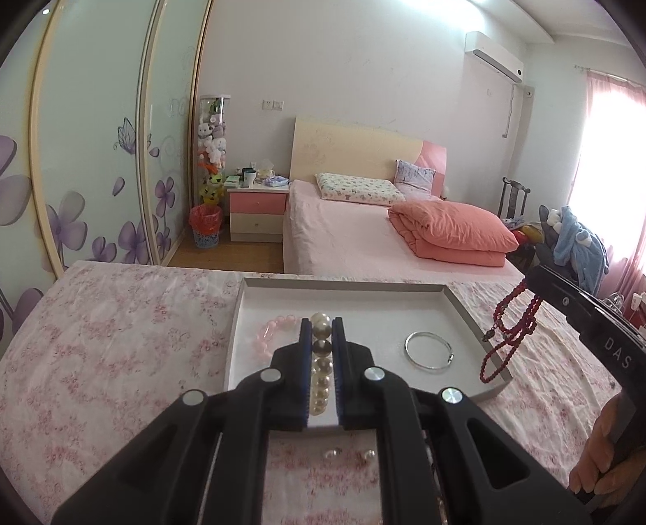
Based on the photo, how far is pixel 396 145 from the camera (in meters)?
2.060

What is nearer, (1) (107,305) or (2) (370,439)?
(2) (370,439)

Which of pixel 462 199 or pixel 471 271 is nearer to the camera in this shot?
pixel 471 271

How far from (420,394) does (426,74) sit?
2.679 m

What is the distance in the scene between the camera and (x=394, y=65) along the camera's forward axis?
1.709 meters

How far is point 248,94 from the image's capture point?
5.567 feet

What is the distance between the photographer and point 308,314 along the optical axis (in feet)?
1.115

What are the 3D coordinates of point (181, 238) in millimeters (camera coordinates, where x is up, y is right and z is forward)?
(202, -1170, 1861)

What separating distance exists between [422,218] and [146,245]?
1613 mm

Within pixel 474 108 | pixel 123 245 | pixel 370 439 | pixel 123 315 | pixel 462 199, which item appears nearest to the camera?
pixel 370 439

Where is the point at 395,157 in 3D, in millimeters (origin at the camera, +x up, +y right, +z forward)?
(961, 665, 2105)

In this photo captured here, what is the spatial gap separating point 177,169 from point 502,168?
344.8cm

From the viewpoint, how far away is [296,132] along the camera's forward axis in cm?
188.6

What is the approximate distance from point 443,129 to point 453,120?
0.177 meters

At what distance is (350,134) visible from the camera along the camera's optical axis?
196.3cm

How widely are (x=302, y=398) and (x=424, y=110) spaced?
2.612 meters

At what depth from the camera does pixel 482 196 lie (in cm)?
254.2

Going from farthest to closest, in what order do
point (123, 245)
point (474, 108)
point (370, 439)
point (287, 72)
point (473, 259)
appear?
point (474, 108) → point (287, 72) → point (473, 259) → point (123, 245) → point (370, 439)

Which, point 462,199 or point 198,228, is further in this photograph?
point 462,199

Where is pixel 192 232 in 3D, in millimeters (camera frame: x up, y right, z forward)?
(265, -1152, 2009)

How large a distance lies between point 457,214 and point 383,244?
45.7cm

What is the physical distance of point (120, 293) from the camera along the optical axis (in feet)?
0.993

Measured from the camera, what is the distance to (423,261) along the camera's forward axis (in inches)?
47.78
